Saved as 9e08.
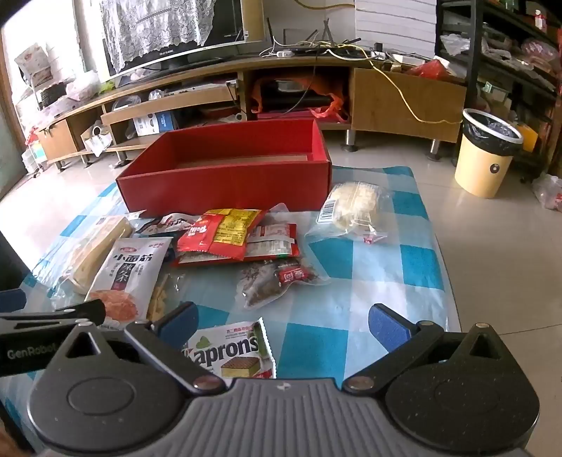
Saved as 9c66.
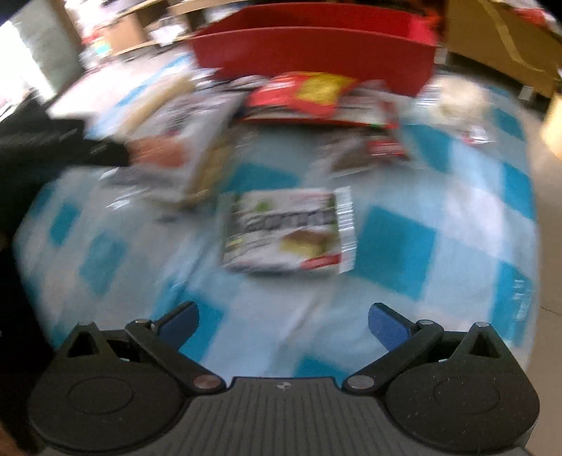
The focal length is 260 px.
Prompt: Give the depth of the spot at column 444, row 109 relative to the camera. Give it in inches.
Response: 6.8 in

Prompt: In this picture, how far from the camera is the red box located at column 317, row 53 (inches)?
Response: 8.2 in

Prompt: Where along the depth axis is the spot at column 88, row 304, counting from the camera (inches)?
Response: 6.9 in

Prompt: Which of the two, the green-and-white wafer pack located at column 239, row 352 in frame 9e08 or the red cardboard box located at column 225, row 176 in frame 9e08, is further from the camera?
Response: the red cardboard box

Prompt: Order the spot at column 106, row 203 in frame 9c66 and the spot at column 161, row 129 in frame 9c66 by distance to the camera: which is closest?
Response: the spot at column 161, row 129 in frame 9c66

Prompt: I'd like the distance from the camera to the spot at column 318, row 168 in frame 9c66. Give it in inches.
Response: 7.6 in

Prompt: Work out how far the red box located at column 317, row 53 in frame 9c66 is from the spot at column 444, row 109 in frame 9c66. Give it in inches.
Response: 5.3 in

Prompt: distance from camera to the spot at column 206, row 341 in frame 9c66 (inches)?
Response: 6.0 in

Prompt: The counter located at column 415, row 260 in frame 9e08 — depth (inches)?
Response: 10.5 in

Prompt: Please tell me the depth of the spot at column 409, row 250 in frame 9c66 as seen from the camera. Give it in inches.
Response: 6.2 in

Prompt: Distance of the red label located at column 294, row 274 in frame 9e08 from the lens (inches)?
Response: 9.5 in

